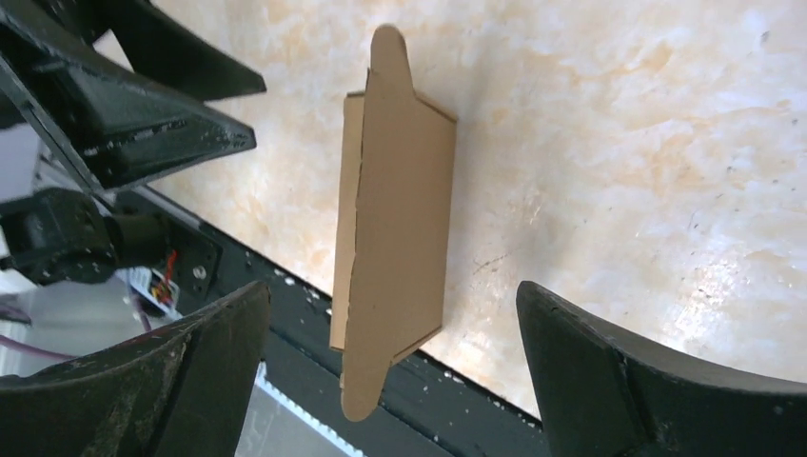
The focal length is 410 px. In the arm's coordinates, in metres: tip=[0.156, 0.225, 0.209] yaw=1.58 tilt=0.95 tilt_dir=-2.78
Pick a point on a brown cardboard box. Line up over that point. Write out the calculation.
Brown cardboard box: at (399, 138)
Going straight down, the gripper lands at: (505, 258)
Gap right in the picture ≈ -0.043 m
Gap up in the picture ≈ 0.077 m
Picture right, in the arm's axes = (cos(yaw), sin(yaw)) = (cos(1.58), sin(1.58)) = (-0.009, 1.000)
Picture up, in the arm's axes = (-sin(yaw), cos(yaw)) = (-1.000, -0.009)
Move = gap right × picture right + gap up × picture up = -0.043 × (-0.009, 1.000) + 0.077 × (-1.000, -0.009) = (-0.077, -0.044) m
Target = tip + move = (0.156, 0.225) + (-0.077, -0.044) = (0.079, 0.181) m
Length of the move = √((-0.077)² + (-0.044)²) = 0.089 m
Lined up before the move (within 0.02 m)? 0.089 ≥ 0.02, so no
